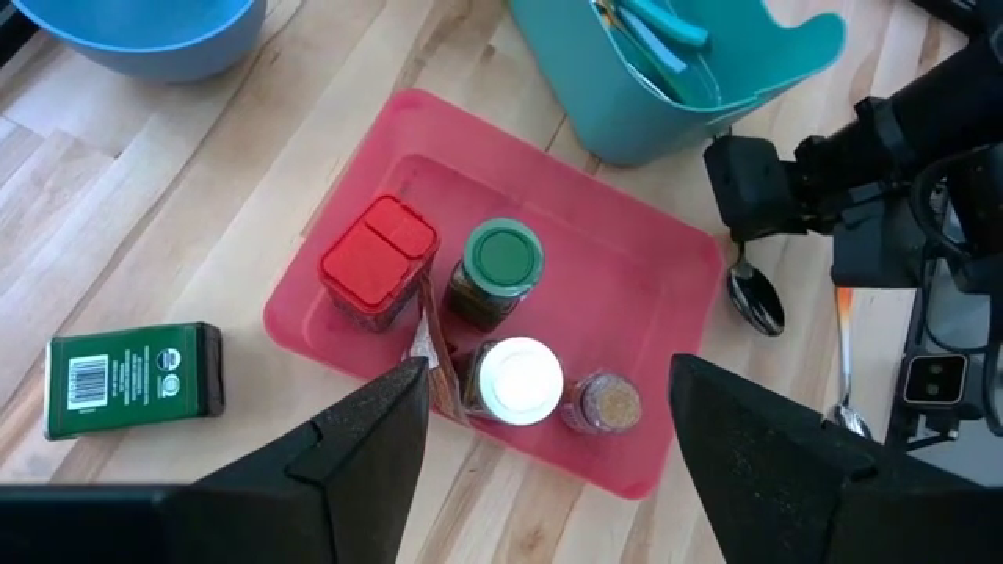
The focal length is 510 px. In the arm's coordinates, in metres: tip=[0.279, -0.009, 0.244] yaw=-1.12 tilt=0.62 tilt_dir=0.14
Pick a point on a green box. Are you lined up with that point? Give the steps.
Green box: pixel (135, 376)
Spot straight below the gripper: (465, 395)
Error right in the image ~ -0.182 m
Error up in the image ~ 0.012 m
Image right, in the arm's axes = (cos(yaw), sin(yaw)) = (cos(-1.12), sin(-1.12)) = (0.436, -0.900)
Image up, in the arm's axes = (-sin(yaw), cos(yaw)) = (0.900, 0.436)
Move = error right * image right + error up * image up = -0.182 * (0.436, -0.900) + 0.012 * (0.900, 0.436) = (-0.069, 0.169) m
Goal = tip + move = (0.279, -0.009) + (-0.069, 0.169) = (0.210, 0.160) m
Distance to move = sqrt((-0.069)**2 + 0.169**2) = 0.183 m
Lined up (within 0.02 m)? 0.183 >= 0.02, so no
